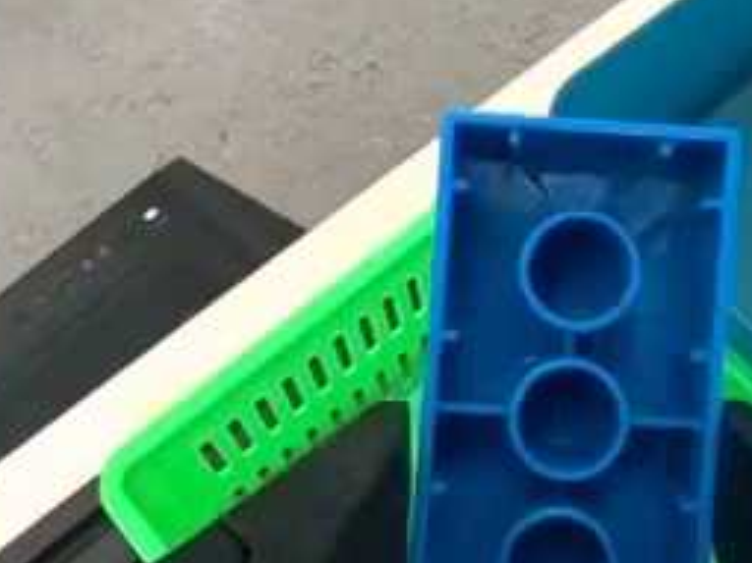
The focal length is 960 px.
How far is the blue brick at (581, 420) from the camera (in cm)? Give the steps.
Physical size ≈ 3.1 cm
Endpoints: (423, 408), (714, 431)
Apparent size = √((714 - 423)² + (431 - 408)²) = 292 px
Distance from the camera = focal length × physical size / apparent size = 960 × 3.1 / 292 = 10.2 cm
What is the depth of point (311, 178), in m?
1.287
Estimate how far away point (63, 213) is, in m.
1.250
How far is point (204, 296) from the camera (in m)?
0.629
